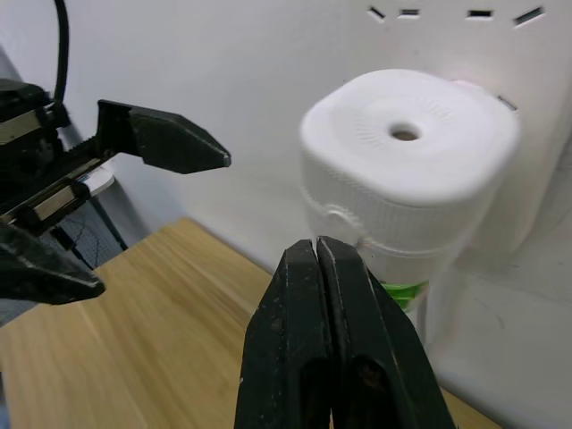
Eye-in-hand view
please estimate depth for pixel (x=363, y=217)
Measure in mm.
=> 91
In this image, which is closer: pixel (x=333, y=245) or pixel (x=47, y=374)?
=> pixel (x=333, y=245)
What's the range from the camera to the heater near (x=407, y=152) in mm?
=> 91
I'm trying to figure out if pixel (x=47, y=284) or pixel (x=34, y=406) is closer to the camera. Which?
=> pixel (x=47, y=284)
